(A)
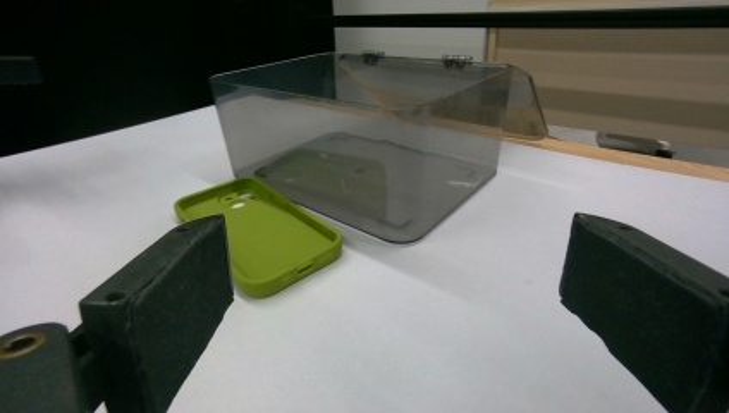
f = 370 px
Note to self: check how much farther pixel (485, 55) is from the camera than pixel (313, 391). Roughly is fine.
about 1226 mm

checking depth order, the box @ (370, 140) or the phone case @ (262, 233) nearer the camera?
the box

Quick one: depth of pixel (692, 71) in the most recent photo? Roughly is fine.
about 1068 mm

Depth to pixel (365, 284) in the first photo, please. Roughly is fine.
about 234 mm

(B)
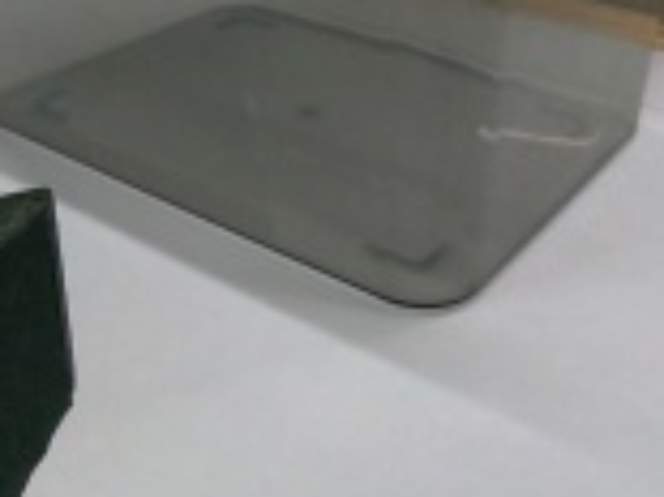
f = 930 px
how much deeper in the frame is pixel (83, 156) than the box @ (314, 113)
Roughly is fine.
about 82 mm

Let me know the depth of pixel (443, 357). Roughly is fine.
about 259 mm

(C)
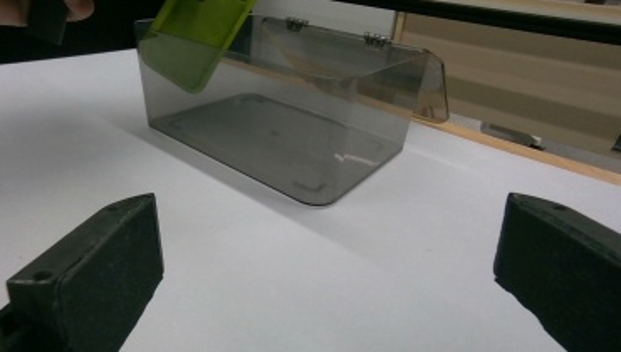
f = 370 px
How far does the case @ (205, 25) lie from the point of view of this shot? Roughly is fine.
about 360 mm

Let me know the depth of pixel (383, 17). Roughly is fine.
about 1434 mm

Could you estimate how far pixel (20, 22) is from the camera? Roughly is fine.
about 276 mm

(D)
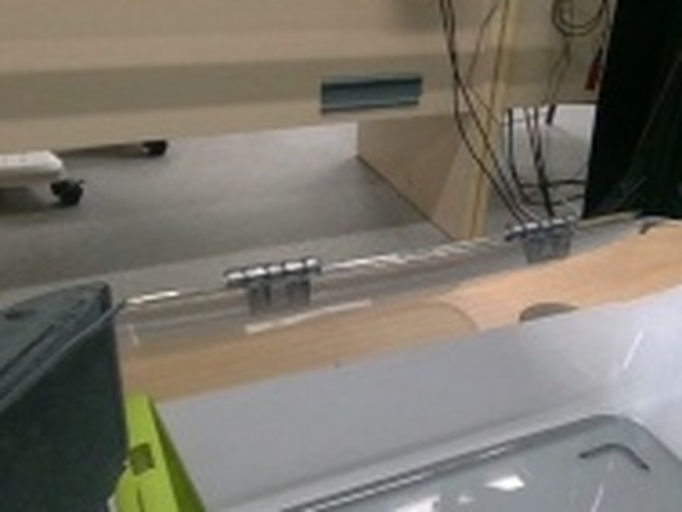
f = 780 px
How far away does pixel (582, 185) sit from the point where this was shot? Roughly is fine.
about 2059 mm

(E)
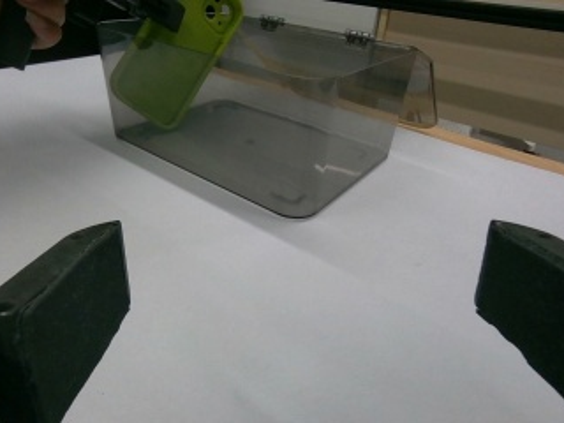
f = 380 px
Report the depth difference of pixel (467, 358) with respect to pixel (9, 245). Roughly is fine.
about -35 mm

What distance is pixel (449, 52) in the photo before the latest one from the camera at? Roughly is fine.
about 1533 mm

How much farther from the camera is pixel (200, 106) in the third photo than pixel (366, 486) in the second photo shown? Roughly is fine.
81 mm

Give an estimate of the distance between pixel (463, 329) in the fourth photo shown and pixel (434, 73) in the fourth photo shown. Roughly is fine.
about 1325 mm

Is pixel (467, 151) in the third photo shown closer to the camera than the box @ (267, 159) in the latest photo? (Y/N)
N

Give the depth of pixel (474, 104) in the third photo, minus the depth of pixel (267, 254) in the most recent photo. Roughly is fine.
1174 mm

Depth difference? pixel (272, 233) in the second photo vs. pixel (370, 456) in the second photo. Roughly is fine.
about 63 mm

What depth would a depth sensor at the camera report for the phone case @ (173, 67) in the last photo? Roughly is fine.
about 271 mm

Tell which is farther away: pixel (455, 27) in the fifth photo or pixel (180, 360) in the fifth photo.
pixel (455, 27) in the fifth photo

